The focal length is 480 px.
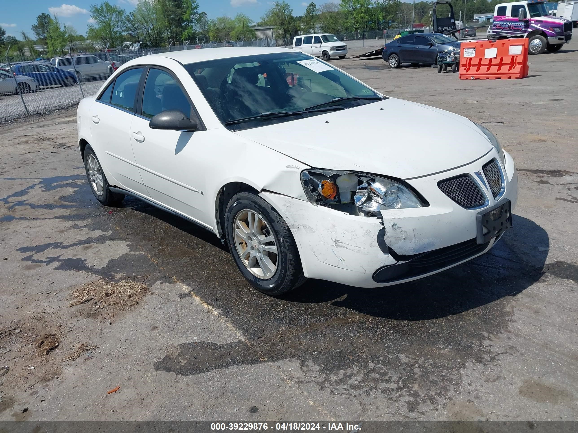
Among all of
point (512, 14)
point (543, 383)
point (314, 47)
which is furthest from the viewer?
point (314, 47)

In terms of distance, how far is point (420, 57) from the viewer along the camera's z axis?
2198 cm

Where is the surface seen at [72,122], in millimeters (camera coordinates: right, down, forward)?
(-6360, -2782, 14203)

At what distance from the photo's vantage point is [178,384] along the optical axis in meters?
2.73

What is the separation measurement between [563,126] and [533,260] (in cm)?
543

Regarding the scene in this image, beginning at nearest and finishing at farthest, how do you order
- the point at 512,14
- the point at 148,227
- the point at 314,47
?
1. the point at 148,227
2. the point at 512,14
3. the point at 314,47

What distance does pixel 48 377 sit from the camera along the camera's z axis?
289 cm

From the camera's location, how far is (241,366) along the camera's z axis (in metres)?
2.83

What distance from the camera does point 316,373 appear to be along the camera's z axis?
8.93 ft

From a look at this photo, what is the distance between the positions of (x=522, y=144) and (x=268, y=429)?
6.37 meters

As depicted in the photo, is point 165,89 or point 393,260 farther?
point 165,89

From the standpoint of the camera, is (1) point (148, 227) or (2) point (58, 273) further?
(1) point (148, 227)

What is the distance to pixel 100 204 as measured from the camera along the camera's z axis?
19.8 ft

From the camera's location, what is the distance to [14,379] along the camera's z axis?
290 cm

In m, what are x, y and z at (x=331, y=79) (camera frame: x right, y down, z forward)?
(0.39, -1.27, 4.46)

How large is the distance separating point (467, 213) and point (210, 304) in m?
1.89

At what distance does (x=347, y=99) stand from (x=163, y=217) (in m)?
2.52

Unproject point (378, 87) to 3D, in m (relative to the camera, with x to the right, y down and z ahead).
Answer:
(2.99, -4.29, 16.11)

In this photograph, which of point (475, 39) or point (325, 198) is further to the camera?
point (475, 39)

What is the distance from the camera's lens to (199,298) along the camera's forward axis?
3629 millimetres

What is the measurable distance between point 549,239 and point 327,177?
2.34 metres

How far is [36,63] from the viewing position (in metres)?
26.8

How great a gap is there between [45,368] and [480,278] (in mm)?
3018
